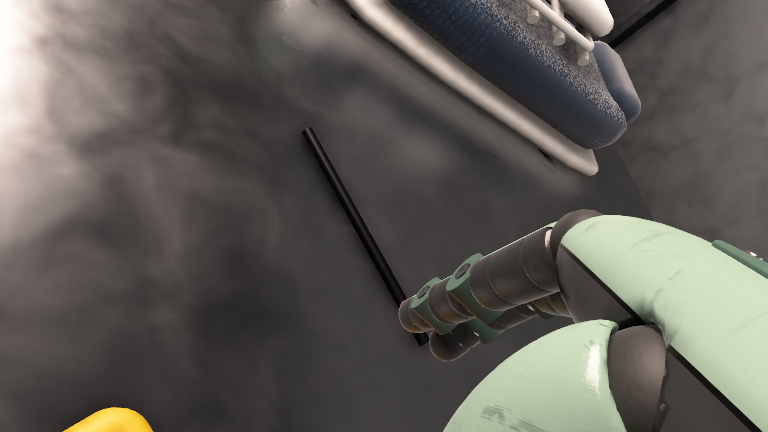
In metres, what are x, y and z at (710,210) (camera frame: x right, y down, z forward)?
(0.589, -0.010, 1.046)

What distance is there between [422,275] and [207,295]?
0.530ft

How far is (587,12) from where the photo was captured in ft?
1.904

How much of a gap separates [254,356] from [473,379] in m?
0.159

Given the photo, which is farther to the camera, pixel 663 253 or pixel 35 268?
pixel 35 268

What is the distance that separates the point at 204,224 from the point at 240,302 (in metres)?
0.046

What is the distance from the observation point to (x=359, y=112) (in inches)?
17.72

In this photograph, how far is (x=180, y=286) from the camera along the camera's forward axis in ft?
0.902

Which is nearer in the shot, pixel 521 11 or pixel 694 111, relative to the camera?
pixel 521 11

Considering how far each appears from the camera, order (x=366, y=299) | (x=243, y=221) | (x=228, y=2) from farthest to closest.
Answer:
(x=228, y=2)
(x=366, y=299)
(x=243, y=221)

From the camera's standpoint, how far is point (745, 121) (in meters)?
1.027

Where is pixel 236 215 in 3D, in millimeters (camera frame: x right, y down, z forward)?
(-81, 0, 319)

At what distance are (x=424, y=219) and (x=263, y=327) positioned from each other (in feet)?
0.577

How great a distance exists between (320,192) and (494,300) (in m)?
0.245

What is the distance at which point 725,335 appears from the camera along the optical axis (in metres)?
0.065

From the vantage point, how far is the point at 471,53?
550 millimetres

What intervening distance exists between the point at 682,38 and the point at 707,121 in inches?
7.22

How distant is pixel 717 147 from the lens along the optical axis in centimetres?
105.5

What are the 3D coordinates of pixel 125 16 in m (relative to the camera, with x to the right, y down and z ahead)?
(-0.152, -0.117, 0.341)

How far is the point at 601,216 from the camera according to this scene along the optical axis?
11.1 cm

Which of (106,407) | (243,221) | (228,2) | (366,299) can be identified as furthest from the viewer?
(228,2)

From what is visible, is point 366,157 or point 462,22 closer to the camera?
point 366,157

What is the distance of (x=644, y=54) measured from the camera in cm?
118.9
